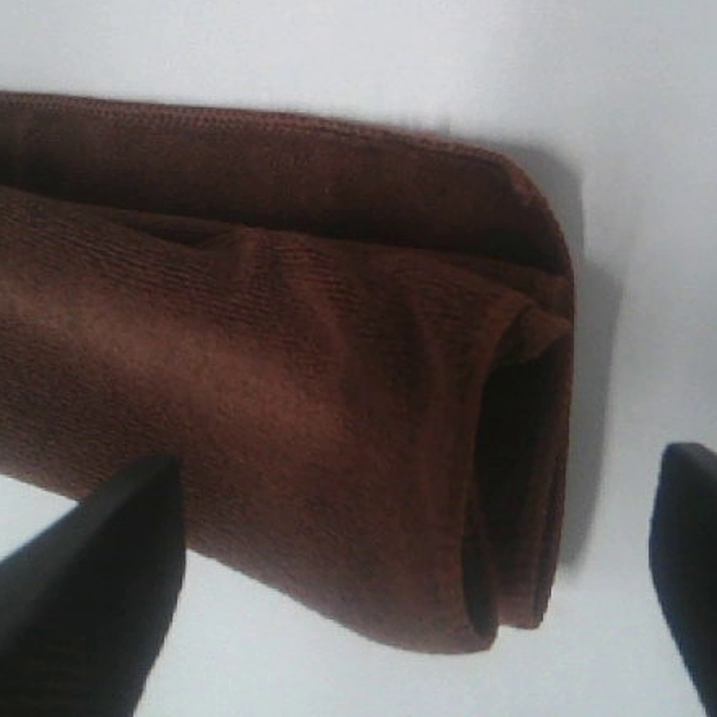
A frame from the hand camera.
In the plane normal to the approach direction, the tool must move to align with the towel located at (x=319, y=309) by 18 mm to the left and 11 mm up.
Depth-wise, along the approach, the towel located at (x=319, y=309) lies in front of the fingers by 53 mm.
